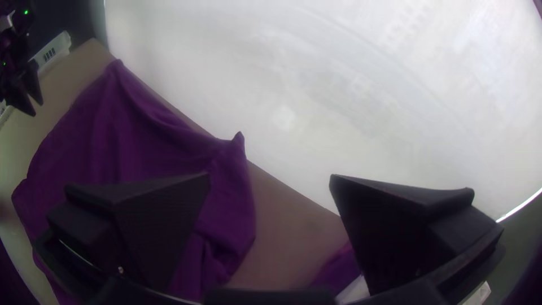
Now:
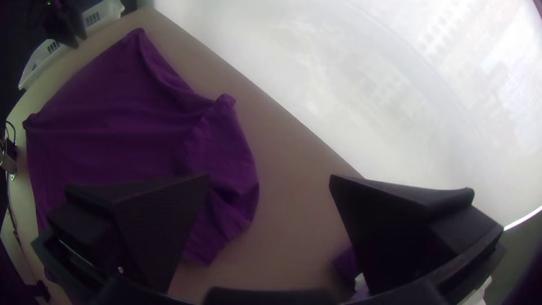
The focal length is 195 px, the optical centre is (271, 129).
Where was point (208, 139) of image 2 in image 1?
hidden
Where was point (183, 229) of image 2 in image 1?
on the gripper
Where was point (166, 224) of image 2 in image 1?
on the gripper
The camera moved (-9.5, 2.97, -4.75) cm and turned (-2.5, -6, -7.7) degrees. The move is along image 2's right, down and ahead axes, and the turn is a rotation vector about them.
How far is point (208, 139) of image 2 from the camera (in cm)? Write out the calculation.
Match in image 1: hidden, so can't triangulate
Estimated depth ≈ 29.2 cm
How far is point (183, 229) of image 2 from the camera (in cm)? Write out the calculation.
Match in image 1: it moves with the camera, so can't triangulate
Estimated depth ≈ 7.3 cm
